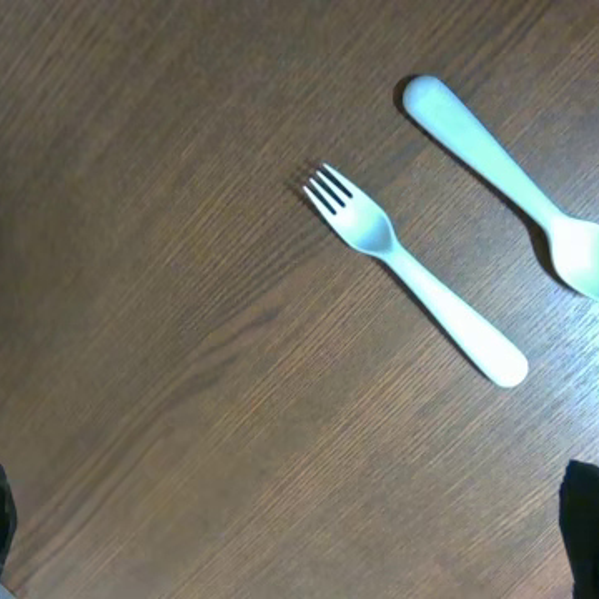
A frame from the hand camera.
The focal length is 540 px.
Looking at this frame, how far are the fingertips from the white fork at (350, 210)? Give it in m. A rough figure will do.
About 0.22 m.
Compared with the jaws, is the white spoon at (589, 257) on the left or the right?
Should be right.
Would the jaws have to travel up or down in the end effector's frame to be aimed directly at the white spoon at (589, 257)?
The gripper should go down.
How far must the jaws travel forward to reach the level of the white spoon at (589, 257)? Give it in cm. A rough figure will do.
20 cm forward.
